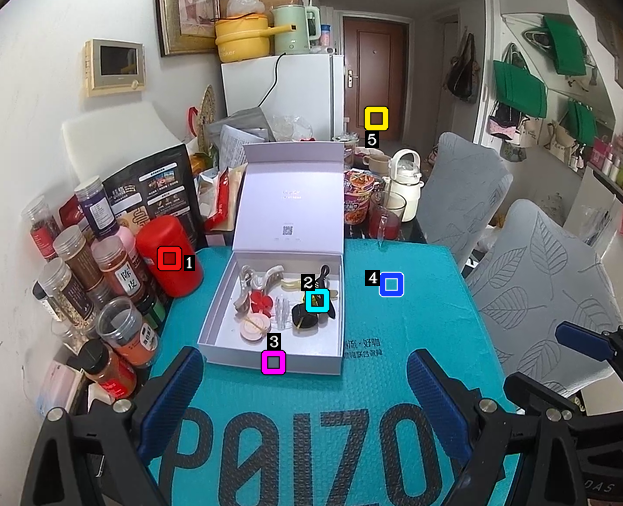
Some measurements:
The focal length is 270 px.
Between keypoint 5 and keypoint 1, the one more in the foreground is keypoint 1.
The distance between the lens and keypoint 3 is 14.7 in.
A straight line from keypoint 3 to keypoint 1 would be 10.9 in long.
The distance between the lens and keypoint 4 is 20.8 in.
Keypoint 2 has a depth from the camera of 18.5 in.
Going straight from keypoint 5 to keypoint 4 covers 151.7 in.
